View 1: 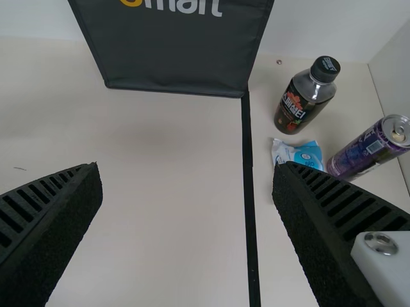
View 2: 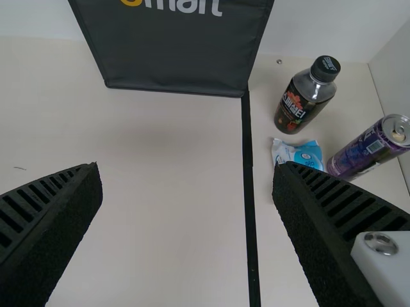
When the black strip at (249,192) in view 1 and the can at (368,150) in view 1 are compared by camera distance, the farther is the black strip.
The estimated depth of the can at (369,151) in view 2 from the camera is 0.381 m.
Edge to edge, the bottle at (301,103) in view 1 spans 0.072 m.
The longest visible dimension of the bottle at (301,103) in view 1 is 0.162 m.
